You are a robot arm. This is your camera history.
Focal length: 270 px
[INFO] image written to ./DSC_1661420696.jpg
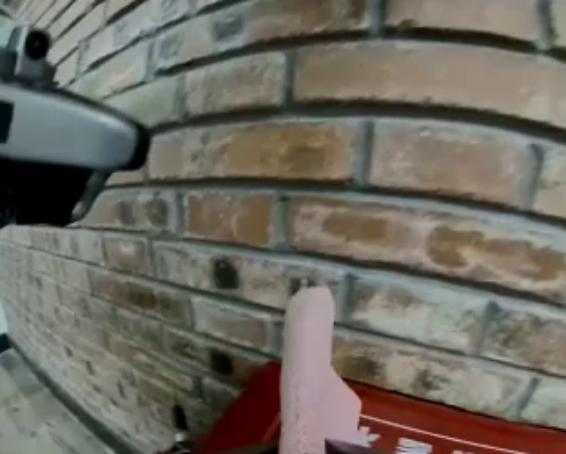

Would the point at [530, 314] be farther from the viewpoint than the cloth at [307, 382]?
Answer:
yes
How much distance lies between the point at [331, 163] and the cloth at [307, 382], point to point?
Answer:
17.3 cm
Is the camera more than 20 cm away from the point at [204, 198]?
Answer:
yes
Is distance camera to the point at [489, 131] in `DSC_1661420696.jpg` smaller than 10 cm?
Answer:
no
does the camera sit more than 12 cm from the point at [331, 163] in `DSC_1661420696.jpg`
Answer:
yes
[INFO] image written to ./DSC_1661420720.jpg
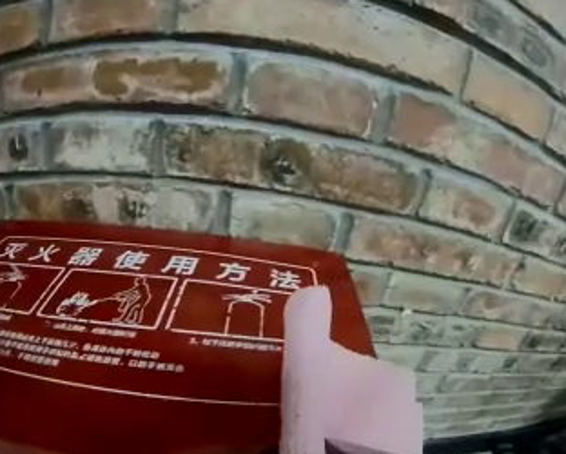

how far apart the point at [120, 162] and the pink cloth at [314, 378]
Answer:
25.3 cm
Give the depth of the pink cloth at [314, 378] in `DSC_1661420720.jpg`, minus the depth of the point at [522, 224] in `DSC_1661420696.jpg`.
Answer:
-7.0 cm
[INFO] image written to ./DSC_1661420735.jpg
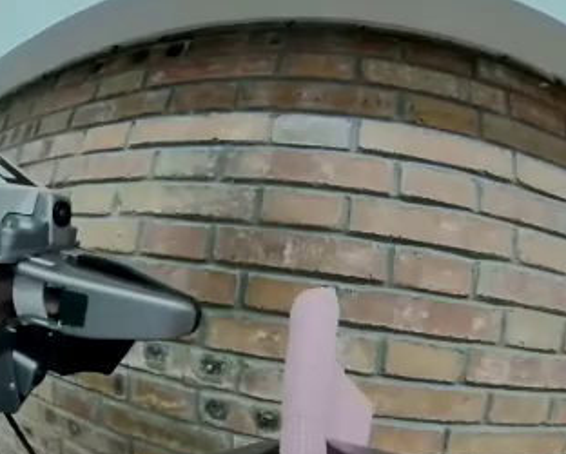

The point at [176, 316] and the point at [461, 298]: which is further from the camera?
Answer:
the point at [461, 298]
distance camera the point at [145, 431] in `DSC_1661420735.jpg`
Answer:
33.4 cm
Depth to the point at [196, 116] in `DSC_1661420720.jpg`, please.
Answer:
23.4 cm
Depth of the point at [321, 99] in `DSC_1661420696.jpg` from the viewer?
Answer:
21.9 cm
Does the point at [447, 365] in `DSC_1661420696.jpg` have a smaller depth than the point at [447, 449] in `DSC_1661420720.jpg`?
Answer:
yes
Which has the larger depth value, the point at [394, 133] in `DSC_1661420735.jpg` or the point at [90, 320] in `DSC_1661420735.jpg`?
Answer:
the point at [394, 133] in `DSC_1661420735.jpg`
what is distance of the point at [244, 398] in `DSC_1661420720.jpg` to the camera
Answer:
11.2 cm
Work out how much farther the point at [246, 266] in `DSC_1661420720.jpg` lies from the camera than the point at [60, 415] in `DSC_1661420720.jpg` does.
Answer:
12.4 cm
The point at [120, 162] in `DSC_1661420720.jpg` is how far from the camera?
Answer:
24.4 cm
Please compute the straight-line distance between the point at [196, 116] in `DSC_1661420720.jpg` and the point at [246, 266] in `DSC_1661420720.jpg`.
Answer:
13.3 cm
